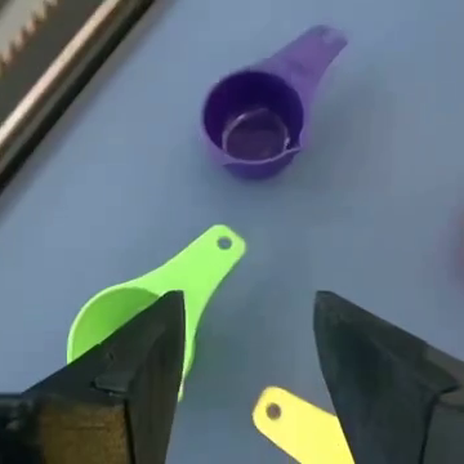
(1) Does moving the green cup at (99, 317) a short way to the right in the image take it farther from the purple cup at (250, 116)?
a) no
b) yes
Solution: a)
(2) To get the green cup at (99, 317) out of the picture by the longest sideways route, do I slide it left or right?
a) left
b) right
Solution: b)
